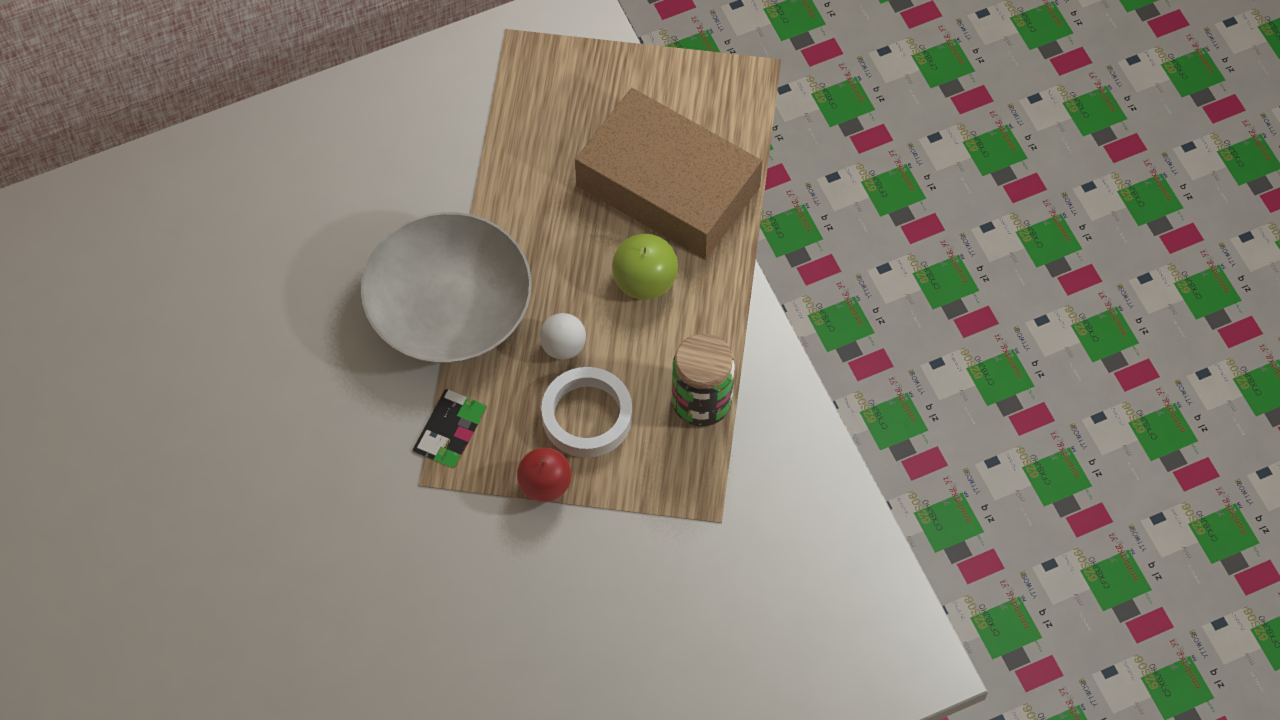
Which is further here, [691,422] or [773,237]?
[773,237]

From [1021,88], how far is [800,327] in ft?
1.799

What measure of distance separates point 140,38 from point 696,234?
0.711m

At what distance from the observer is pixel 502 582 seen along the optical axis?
106.98 inches

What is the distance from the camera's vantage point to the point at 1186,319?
3.645 meters

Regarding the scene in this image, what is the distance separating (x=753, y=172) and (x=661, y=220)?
4.77 inches

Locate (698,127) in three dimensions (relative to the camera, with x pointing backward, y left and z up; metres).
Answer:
(-2.907, -0.069, 0.274)

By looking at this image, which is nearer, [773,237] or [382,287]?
[382,287]

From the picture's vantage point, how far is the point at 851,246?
3702 mm

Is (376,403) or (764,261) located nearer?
(376,403)

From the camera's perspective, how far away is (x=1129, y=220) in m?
3.721

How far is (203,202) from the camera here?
2936mm

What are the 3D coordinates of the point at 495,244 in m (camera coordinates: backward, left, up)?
(-2.875, 0.168, 0.135)

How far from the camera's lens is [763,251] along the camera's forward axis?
3699mm

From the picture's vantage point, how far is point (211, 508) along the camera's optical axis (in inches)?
108.59

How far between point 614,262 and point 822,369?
83.5cm

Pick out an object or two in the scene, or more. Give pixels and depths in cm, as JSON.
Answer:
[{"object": "jar", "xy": [702, 380], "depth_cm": 270.4}]

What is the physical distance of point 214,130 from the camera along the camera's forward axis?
2981 mm
